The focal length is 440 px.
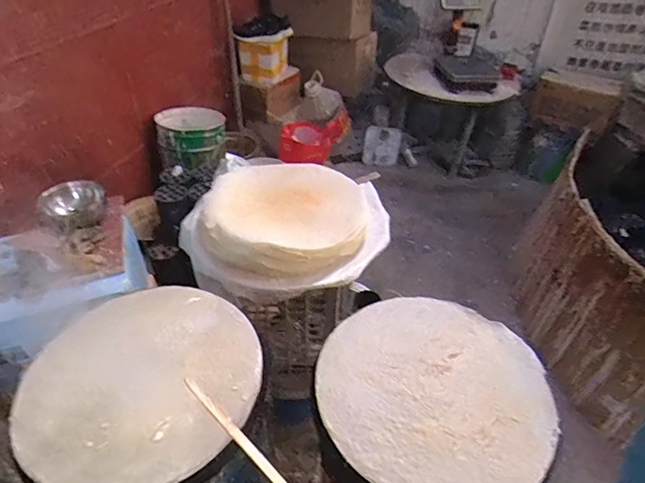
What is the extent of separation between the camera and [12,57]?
134.1 cm

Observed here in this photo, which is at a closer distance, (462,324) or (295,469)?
(462,324)

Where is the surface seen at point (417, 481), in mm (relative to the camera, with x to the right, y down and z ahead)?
(135, 339, 616)

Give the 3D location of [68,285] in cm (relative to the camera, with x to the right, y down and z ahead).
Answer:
(-55.8, 9.7, 95.8)

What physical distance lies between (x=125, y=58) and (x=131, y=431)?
1.885m

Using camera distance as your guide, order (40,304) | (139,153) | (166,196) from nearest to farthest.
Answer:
1. (40,304)
2. (166,196)
3. (139,153)

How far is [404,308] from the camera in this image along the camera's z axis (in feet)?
2.841

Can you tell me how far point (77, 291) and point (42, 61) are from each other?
3.083 ft

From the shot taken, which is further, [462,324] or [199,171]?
[199,171]

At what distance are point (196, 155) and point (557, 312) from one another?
1.758 m

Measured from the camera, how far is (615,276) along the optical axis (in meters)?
1.414

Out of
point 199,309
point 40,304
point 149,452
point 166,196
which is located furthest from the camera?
point 166,196

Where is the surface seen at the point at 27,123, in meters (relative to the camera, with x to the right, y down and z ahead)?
(-0.978, -0.391, 1.447)

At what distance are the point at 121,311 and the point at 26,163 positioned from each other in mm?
969

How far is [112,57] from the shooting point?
1.742 m

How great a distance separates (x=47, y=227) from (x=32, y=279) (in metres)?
0.136

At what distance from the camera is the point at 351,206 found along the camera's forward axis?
1100 mm

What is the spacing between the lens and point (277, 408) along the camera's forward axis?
1378mm

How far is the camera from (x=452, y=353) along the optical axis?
77.9 centimetres

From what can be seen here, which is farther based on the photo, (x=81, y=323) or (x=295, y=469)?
(x=295, y=469)

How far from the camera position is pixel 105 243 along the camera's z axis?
1.037 metres

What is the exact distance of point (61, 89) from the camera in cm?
154.9

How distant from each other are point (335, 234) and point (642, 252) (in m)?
1.747
